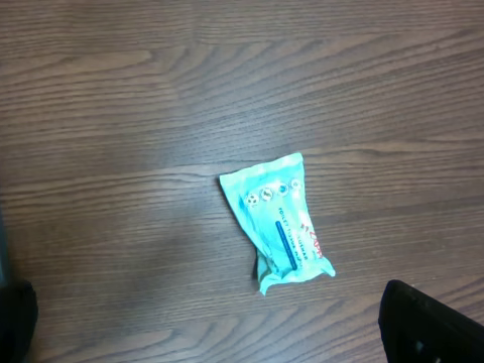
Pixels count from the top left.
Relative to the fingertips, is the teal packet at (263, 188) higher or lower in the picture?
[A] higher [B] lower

A

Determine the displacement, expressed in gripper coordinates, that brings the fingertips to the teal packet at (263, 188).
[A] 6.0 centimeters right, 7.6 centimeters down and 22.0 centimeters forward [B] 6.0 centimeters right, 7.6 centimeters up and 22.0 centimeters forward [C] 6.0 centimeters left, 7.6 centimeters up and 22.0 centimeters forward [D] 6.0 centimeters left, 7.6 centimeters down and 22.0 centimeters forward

A

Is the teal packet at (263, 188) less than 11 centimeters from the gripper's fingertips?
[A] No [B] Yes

A

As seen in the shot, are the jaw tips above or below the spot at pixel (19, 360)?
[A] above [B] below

A

